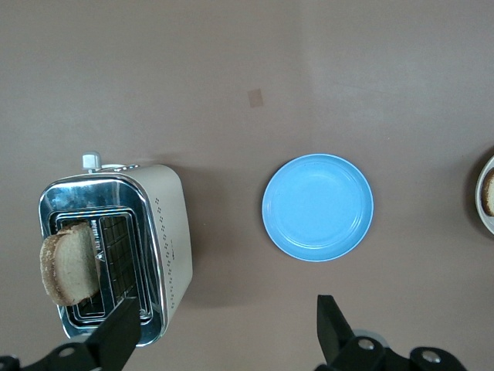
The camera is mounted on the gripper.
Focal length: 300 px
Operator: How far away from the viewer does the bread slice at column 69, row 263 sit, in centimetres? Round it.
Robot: About 37 centimetres
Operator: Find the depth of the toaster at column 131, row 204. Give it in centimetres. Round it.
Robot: About 38 centimetres
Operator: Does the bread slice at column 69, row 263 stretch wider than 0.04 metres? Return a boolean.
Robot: True
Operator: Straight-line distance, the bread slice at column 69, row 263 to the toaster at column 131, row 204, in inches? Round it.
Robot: About 4 inches
